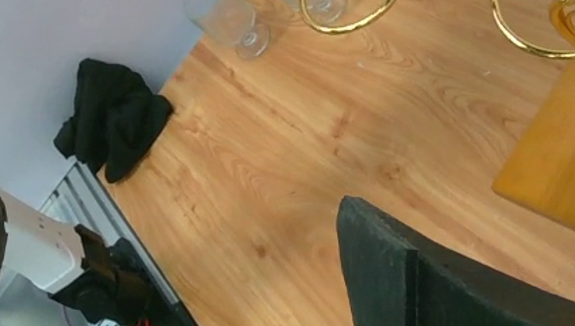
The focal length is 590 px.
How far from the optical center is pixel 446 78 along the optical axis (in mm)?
637

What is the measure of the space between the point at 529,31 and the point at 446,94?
0.315 feet

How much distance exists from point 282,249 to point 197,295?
0.124m

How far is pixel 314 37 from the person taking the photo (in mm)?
759

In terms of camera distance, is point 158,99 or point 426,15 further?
point 158,99

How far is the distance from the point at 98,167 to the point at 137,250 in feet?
0.600

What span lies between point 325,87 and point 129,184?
0.330m

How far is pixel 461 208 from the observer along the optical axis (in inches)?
22.69

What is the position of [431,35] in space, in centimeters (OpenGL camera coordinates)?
(15.5, 14.0, -66.6)

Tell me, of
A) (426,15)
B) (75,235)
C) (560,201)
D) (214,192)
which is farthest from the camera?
(214,192)

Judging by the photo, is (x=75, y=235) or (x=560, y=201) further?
(x=75, y=235)

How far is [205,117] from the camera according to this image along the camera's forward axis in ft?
2.664

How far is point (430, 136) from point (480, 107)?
5.4cm

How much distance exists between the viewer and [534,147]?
1.778 feet

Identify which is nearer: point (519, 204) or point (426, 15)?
point (519, 204)

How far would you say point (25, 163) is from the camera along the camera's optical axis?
883mm

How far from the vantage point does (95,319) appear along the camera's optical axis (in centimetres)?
68.0

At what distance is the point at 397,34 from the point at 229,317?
14.77 inches

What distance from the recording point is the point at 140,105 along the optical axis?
85.5 centimetres

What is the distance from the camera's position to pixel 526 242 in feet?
1.759

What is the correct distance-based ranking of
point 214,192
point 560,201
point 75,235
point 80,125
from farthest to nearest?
1. point 80,125
2. point 214,192
3. point 75,235
4. point 560,201

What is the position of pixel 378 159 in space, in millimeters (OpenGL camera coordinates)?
(93, 5, -643)

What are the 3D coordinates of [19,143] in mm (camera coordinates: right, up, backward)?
(-417, 30, -859)
